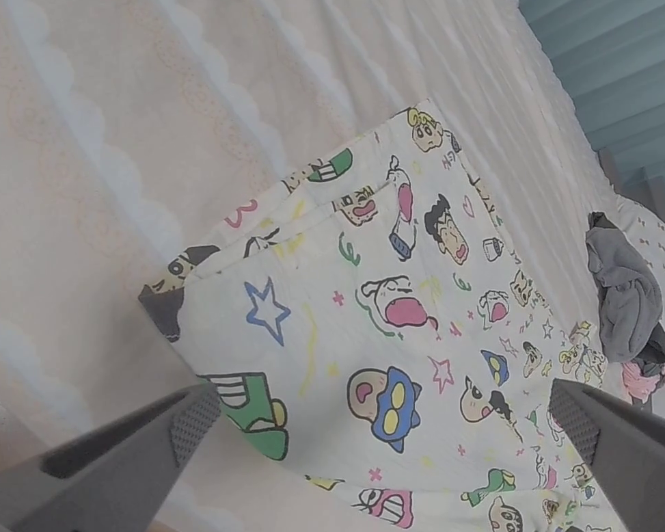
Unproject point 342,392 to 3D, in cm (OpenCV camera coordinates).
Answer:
(0.4, 6.0, 16.6)

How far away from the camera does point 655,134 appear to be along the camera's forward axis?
3.872ft

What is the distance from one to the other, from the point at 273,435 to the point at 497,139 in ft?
1.411

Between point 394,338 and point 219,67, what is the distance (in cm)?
18.0

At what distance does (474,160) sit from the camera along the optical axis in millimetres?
344

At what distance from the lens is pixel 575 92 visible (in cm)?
121.6

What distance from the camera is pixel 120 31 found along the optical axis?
0.462ft

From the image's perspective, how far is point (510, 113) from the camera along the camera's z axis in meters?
0.486

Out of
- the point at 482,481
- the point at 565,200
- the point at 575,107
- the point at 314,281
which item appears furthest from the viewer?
the point at 575,107

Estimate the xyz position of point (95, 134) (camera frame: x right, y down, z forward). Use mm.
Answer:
(-103, -52, 132)

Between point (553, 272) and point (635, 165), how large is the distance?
1.601 meters

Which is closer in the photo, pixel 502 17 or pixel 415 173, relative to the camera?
pixel 415 173

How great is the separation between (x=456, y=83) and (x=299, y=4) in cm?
22.9

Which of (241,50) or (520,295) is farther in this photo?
(520,295)

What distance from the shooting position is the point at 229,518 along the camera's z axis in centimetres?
14.4

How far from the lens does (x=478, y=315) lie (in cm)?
28.0

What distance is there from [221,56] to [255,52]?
0.026m

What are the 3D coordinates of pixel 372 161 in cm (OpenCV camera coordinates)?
(2.6, -7.0, 23.1)

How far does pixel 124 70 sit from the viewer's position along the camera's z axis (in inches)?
5.58

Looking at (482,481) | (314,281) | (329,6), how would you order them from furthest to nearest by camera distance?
(329,6), (482,481), (314,281)

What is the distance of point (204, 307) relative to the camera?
13.8cm

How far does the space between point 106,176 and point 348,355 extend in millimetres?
135

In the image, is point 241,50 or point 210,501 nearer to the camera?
point 210,501
